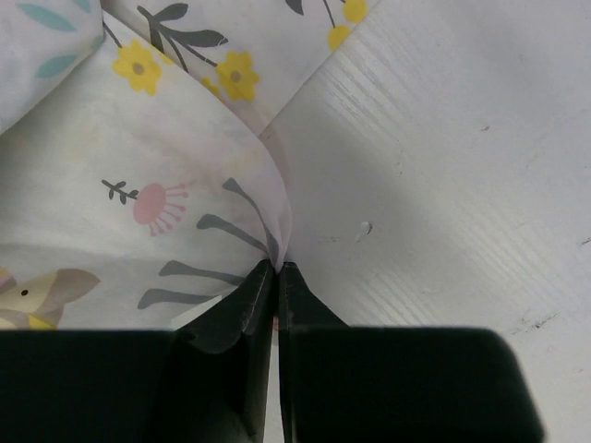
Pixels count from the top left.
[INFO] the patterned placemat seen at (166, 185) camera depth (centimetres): 12.8
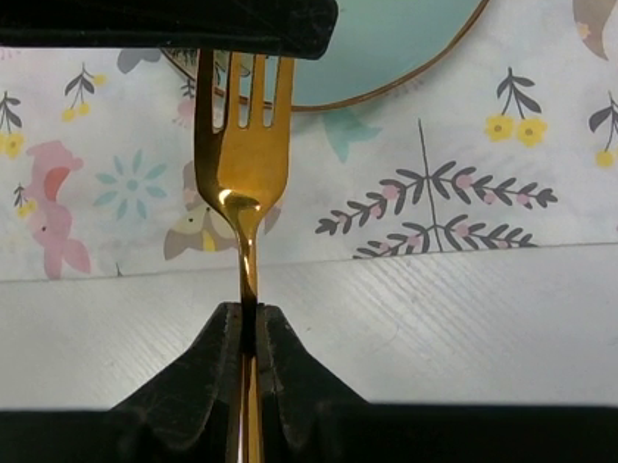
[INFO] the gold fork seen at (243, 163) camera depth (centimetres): 13.8
